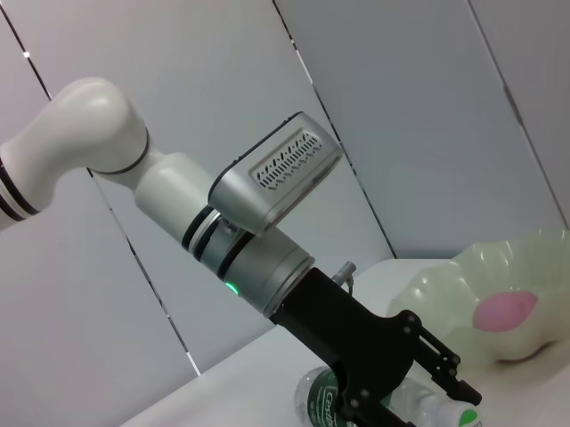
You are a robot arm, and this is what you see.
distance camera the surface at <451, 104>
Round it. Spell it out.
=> Twenty-seven inches.
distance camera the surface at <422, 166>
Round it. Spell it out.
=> Thirty-one inches.
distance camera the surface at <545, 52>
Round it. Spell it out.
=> Twenty-one inches.
